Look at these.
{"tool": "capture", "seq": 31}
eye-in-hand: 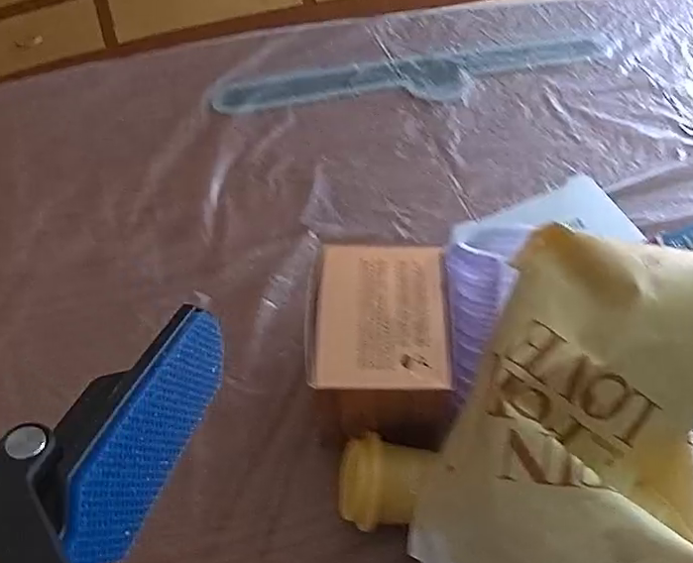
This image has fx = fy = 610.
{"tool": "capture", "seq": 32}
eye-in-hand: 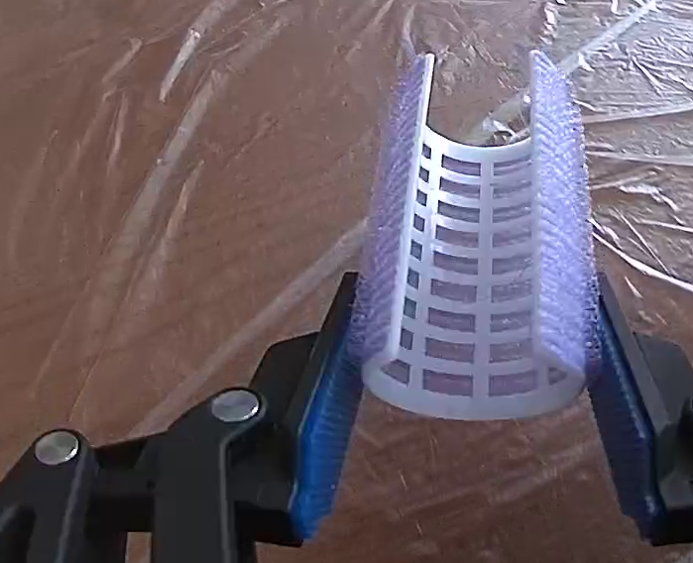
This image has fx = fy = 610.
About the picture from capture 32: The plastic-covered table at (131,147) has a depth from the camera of 22.2 centimeters.
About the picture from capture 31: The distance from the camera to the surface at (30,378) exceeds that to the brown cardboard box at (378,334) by 5.0 centimeters.
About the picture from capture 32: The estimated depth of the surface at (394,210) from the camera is 10.5 centimeters.
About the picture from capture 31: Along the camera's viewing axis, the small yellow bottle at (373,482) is 20.1 centimeters out.
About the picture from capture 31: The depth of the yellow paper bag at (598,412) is 15.2 centimeters.
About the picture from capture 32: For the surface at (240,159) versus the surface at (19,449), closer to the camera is the surface at (19,449).
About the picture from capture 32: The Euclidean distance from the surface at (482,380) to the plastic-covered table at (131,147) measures 17.7 centimeters.
